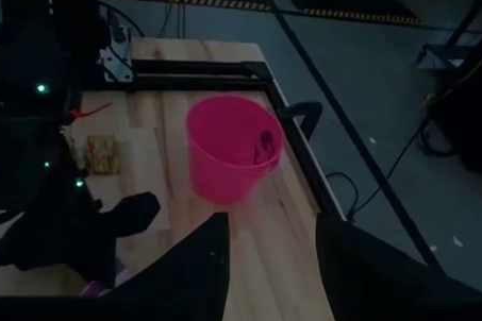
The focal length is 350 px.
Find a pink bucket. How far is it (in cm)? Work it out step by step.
Pixel: (234, 132)
Edge pixels: (231, 96), (239, 200)
Apparent size = √((239 - 231)² + (200 - 96)²) = 104 px
Actual size ≈ 16.3 cm
Depth = focal length · actual size / apparent size = 350 · 16.3 / 104 = 54.9 cm
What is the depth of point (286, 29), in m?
2.743
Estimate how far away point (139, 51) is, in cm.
73.8
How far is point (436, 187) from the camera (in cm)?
198.8
